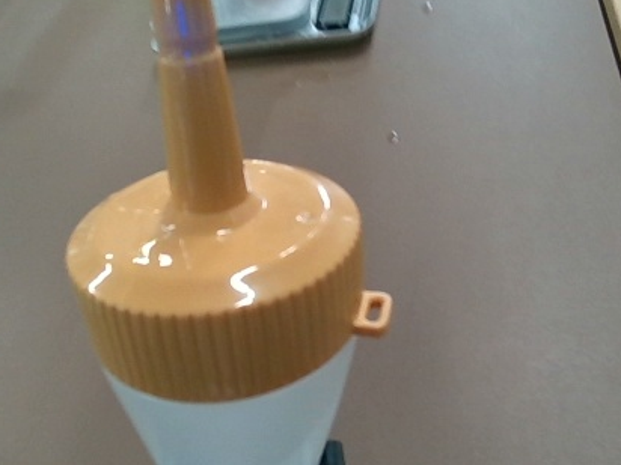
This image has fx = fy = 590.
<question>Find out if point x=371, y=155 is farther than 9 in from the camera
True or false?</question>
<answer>True</answer>
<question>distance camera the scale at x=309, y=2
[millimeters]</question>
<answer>Looking through the camera, the scale at x=309, y=2 is about 504 mm away.</answer>
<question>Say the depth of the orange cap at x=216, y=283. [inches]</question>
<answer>In camera coordinates, the orange cap at x=216, y=283 has a depth of 3.3 in.</answer>
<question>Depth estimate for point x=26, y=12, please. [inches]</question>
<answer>The distance from the camera to point x=26, y=12 is 27.3 in.</answer>
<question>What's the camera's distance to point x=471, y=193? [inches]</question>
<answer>The camera is separated from point x=471, y=193 by 14.8 in.</answer>
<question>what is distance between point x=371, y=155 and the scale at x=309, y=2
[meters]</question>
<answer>The distance of point x=371, y=155 from the scale at x=309, y=2 is about 0.172 m.</answer>
